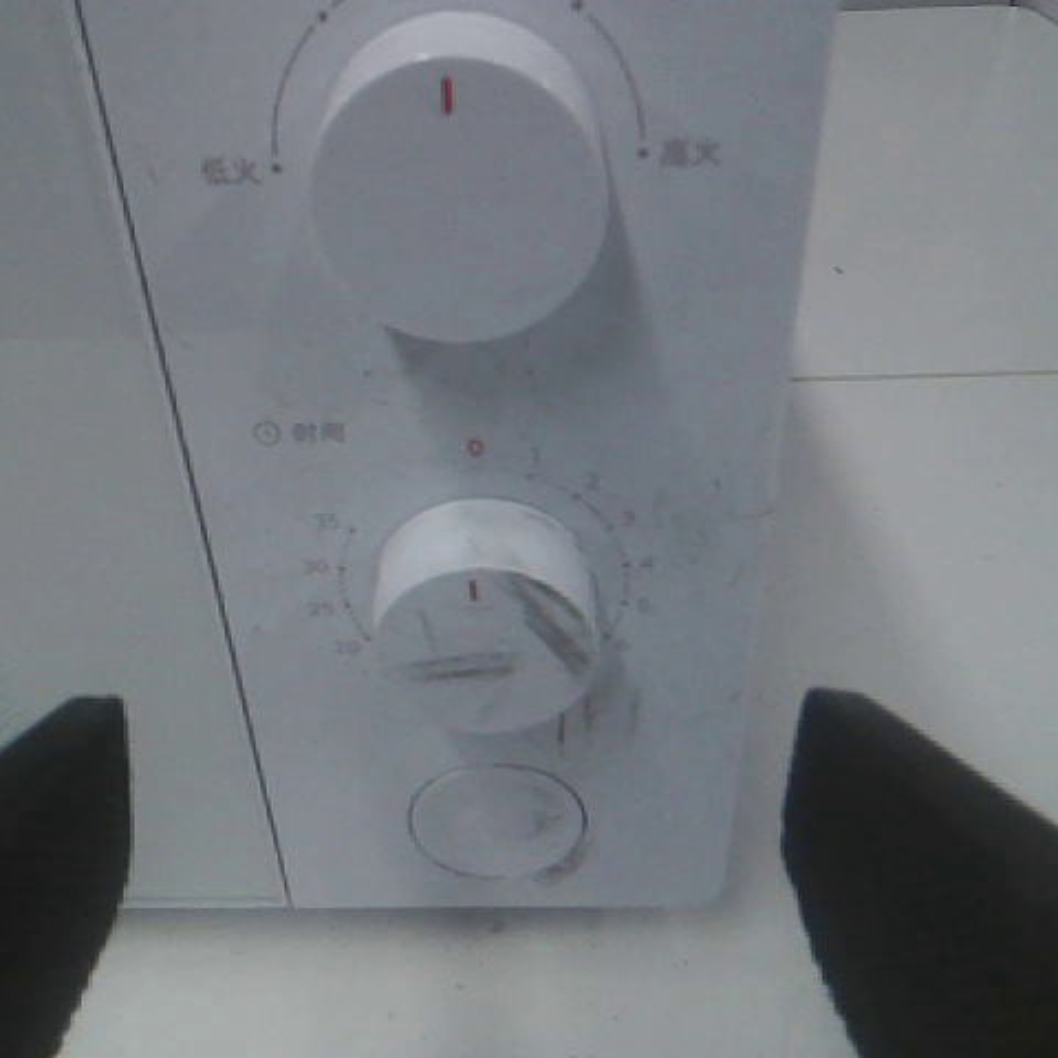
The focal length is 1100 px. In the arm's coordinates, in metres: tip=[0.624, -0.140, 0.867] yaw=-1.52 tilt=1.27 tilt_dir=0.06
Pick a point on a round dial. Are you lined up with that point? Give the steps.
Round dial: at (461, 192)
Going straight down, the gripper lands: below the picture
Error right in the picture: about 0.001 m
Error up in the picture: about 0.048 m
Picture right, in the arm's axes = (cos(yaw), sin(yaw)) = (cos(-1.52), sin(-1.52)) = (0.051, -0.999)
Picture up, in the arm's axes = (-sin(yaw), cos(yaw)) = (0.999, 0.051)
Move = error right * picture right + error up * picture up = 0.001 * (0.051, -0.999) + 0.048 * (0.999, 0.051) = (0.048, 0.001) m
Target = tip + move = (0.624, -0.140) + (0.048, 0.001) = (0.672, -0.139) m
Distance to move = sqrt(0.048^2 + 0.001^2) = 0.048 m
Lined up (within 0.02 m)? 0.048 >= 0.02, so no
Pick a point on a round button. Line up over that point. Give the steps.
Round button: at (490, 821)
Going straight down, the gripper lands: below the picture
Error right in the picture: about 0.007 m
Error up in the picture: about 0.057 m
Picture right, in the arm's axes = (cos(yaw), sin(yaw)) = (cos(-1.52), sin(-1.52)) = (0.051, -0.999)
Picture up, in the arm's axes = (-sin(yaw), cos(yaw)) = (0.999, 0.051)
Move = error right * picture right + error up * picture up = 0.007 * (0.051, -0.999) + 0.057 * (0.999, 0.051) = (0.057, -0.004) m
Target = tip + move = (0.624, -0.140) + (0.057, -0.004) = (0.681, -0.144) m
Distance to move = sqrt(0.057^2 + (-0.004)^2) = 0.057 m
Lined up already (within 0.02 m)? 0.057 >= 0.02, so no
